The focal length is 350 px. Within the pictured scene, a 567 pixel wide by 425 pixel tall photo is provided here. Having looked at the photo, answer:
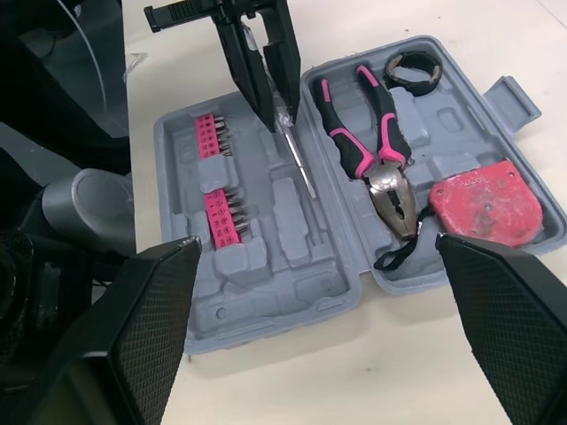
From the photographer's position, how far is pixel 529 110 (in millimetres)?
225

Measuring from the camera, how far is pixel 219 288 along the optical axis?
233 millimetres

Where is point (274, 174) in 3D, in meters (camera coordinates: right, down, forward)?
(-0.007, -0.028, 0.263)

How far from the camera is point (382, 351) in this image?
20.5cm

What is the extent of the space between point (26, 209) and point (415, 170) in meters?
0.380

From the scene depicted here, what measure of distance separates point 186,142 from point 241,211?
91 millimetres

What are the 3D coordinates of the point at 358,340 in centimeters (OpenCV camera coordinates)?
(4.5, 7.8, 20.9)

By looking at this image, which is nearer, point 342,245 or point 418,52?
point 342,245

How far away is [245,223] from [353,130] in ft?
0.366

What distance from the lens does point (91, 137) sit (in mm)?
880

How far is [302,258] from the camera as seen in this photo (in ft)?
0.747

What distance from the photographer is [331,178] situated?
0.808ft

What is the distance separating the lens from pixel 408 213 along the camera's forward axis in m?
0.225

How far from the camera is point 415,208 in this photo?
227 mm

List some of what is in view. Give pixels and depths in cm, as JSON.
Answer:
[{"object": "case", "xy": [283, 301], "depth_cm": 22.1}, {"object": "pliers", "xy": [387, 184], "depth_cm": 23.7}, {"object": "red tape measure", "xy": [485, 203], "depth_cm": 21.4}, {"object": "black tape roll", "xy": [417, 84], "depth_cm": 27.4}]

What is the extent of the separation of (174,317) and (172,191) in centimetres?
20.5

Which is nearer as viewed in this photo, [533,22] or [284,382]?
[284,382]

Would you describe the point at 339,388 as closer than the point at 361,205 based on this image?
Yes
